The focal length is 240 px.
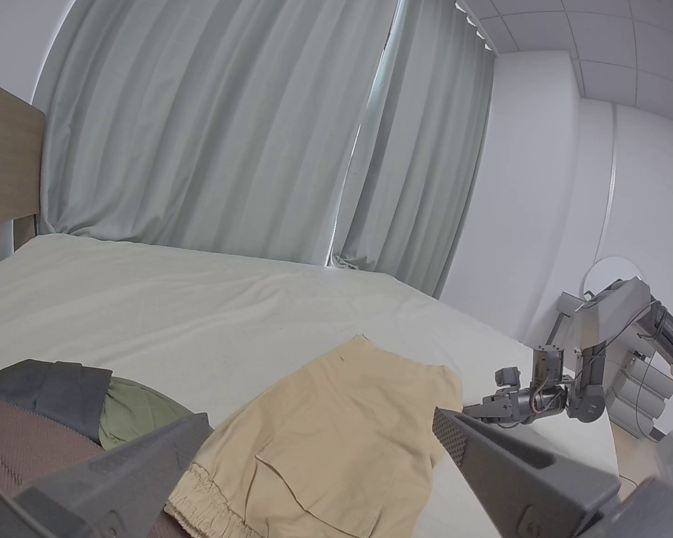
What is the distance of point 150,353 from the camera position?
10.98 inches

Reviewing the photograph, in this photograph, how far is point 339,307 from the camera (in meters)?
0.738

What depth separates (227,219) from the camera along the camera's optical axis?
104.7 centimetres

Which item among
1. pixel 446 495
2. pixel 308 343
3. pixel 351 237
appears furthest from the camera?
pixel 351 237

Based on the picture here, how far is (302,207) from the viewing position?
1243mm

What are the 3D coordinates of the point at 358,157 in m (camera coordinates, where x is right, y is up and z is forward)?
(0.132, 0.634, 1.323)

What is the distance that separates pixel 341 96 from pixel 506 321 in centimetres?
204.5

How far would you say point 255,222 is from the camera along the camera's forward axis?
1128mm

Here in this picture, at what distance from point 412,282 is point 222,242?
148.4 centimetres

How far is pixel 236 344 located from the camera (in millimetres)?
387

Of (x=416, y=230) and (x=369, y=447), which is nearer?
(x=369, y=447)

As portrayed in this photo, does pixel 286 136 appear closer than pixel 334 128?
Yes

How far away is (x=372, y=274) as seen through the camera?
1.626 meters

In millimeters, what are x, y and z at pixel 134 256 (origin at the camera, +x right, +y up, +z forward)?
(-668, 58, 642)

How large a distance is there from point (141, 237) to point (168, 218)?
5.61 inches

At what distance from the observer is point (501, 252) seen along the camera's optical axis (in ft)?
6.093

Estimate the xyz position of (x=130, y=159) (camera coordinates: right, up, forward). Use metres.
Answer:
(-0.790, 0.456, 0.712)

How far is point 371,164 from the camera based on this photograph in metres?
1.405

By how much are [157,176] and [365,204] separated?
110.9 centimetres

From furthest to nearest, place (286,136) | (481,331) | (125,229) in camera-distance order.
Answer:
(286,136)
(481,331)
(125,229)

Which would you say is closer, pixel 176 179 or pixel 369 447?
pixel 369 447

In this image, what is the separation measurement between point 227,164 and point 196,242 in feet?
1.229

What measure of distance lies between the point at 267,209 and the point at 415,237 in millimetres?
1164
